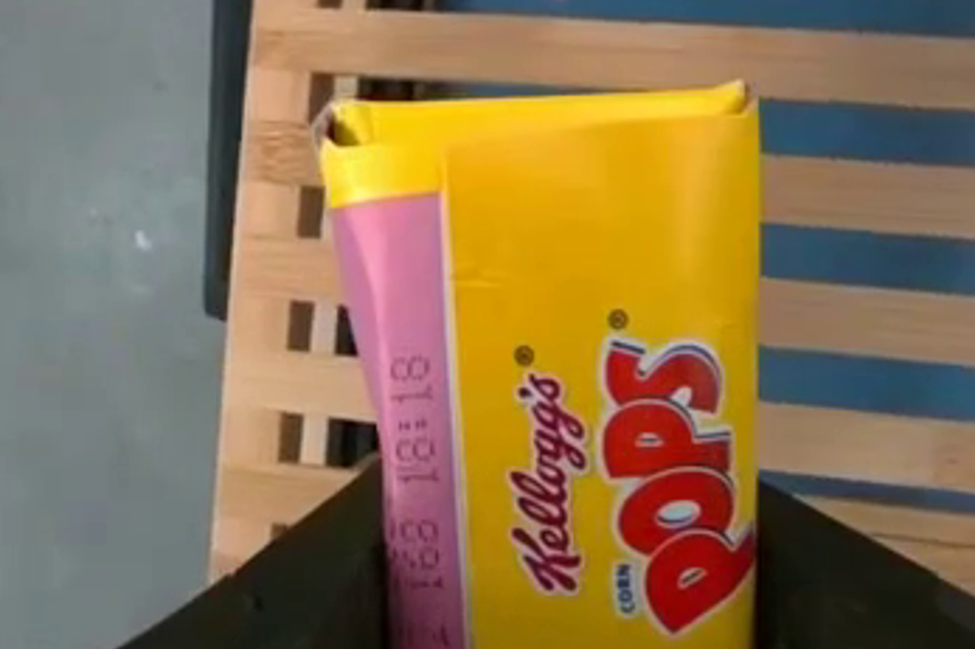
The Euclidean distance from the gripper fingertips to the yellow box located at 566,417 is 1.3 in.
